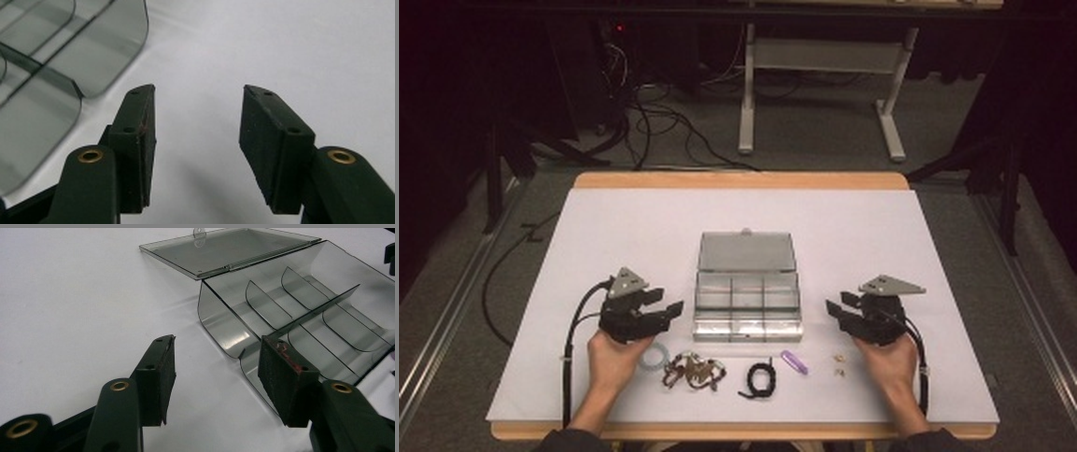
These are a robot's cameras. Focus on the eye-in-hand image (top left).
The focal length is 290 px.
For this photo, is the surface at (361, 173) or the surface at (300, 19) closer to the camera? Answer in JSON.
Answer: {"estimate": "surface at (361, 173)"}
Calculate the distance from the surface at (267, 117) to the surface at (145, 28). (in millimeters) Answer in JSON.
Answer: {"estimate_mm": 110}
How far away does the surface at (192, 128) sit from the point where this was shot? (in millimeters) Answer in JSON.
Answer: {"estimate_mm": 147}
